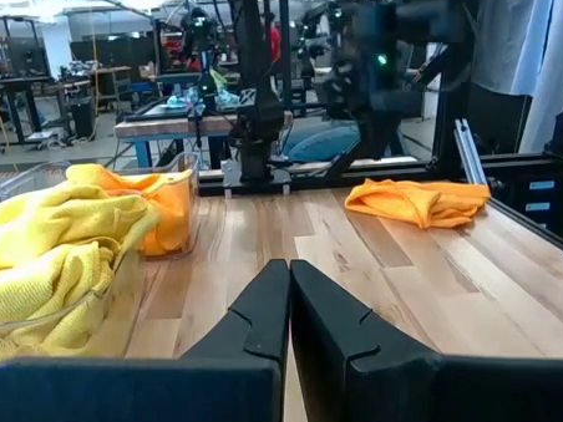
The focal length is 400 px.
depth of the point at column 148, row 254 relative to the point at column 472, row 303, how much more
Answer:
The range offset of the point at column 148, row 254 beyond the point at column 472, row 303 is 11.6 cm.
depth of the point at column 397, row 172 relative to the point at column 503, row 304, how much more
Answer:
The range offset of the point at column 397, row 172 beyond the point at column 503, row 304 is 35.5 cm.
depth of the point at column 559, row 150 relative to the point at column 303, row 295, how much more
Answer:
The range offset of the point at column 559, row 150 beyond the point at column 303, row 295 is 72.4 cm.
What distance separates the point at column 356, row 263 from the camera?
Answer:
Along the camera's viewing axis, the point at column 356, row 263 is 49.2 cm out.
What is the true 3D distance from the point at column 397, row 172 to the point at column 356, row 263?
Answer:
A straight line from the point at column 397, row 172 to the point at column 356, row 263 would be 32.5 cm long.
